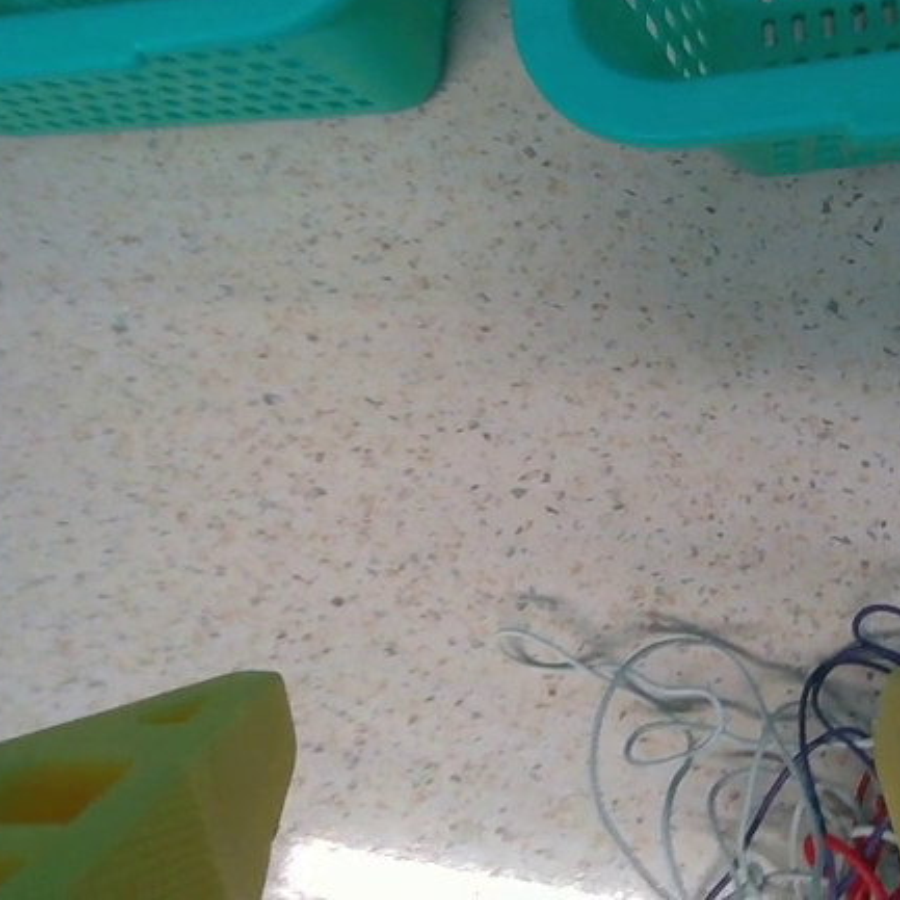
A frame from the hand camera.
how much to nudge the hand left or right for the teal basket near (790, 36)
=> Right 66 millimeters.
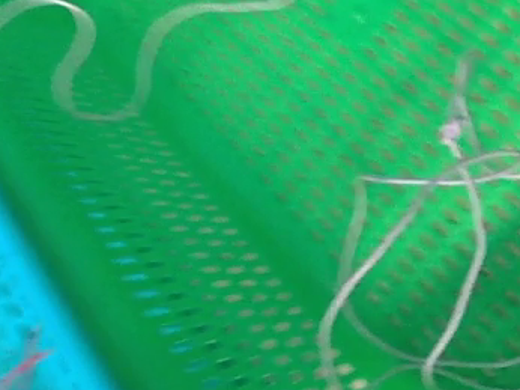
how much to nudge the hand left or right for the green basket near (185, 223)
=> Left 34 millimeters.
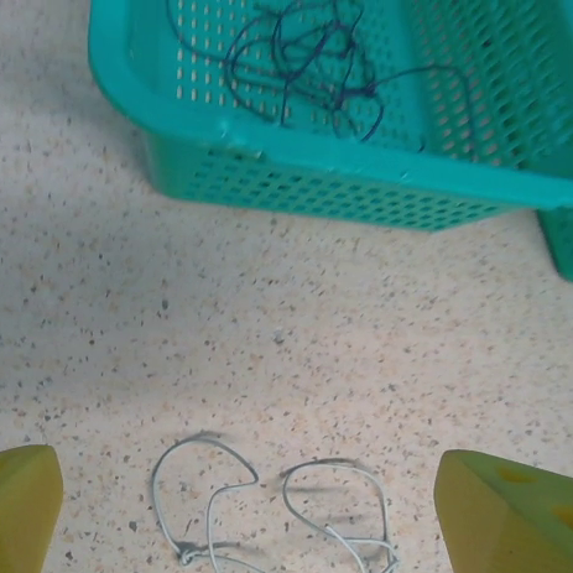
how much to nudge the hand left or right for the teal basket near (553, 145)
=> Right 167 millimeters.
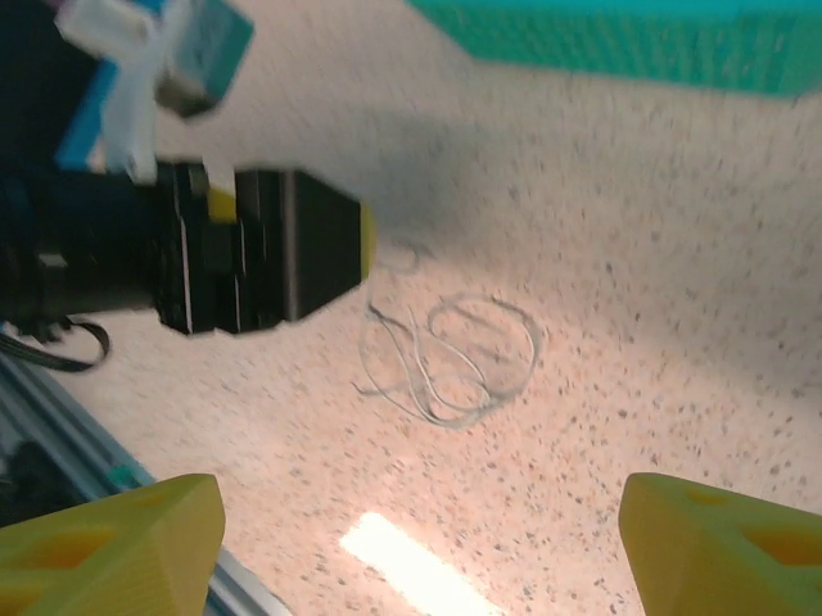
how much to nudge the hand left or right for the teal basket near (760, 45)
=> Right 135 millimeters.
